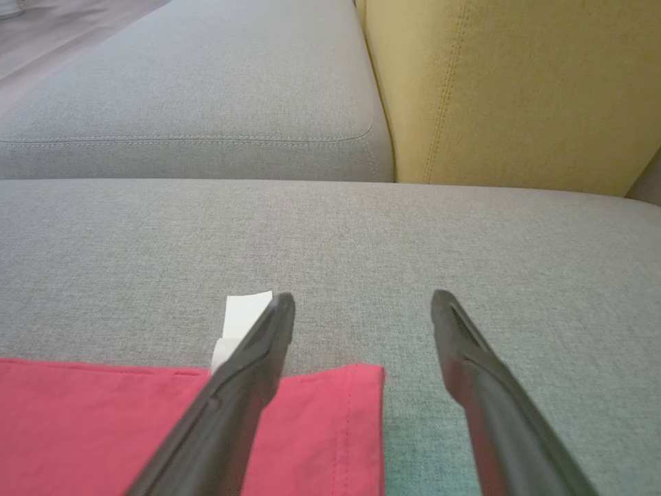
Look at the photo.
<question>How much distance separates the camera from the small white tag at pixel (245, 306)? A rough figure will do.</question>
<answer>It's 19 cm away.</answer>
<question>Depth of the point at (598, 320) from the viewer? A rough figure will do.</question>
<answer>The point at (598, 320) sits about 19 cm away.</answer>
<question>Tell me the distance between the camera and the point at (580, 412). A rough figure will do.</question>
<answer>15 cm or so.</answer>
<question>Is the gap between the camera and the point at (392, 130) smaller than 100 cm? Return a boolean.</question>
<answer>True</answer>
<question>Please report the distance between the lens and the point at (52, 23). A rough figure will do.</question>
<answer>Roughly 237 cm from the viewpoint.</answer>
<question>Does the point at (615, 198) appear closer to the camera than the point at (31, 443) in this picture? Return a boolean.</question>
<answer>False</answer>
